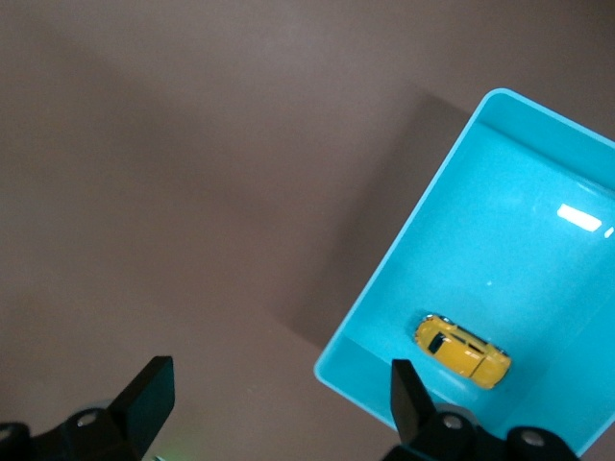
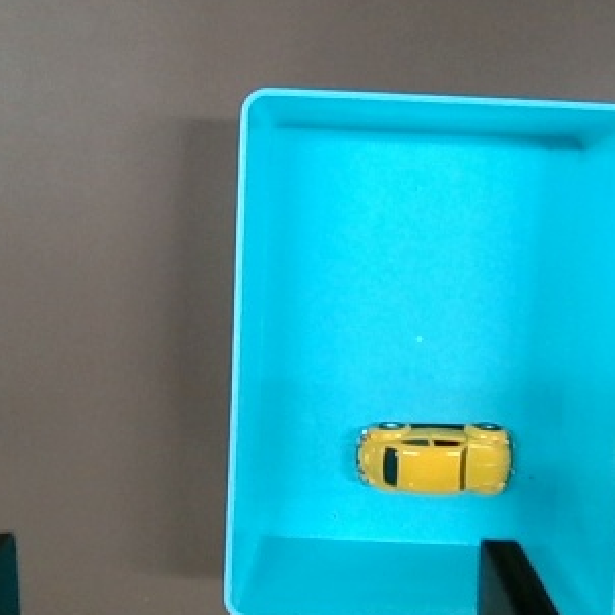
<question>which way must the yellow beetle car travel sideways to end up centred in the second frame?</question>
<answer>left</answer>
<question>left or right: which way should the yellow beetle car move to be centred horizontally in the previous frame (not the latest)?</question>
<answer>left</answer>
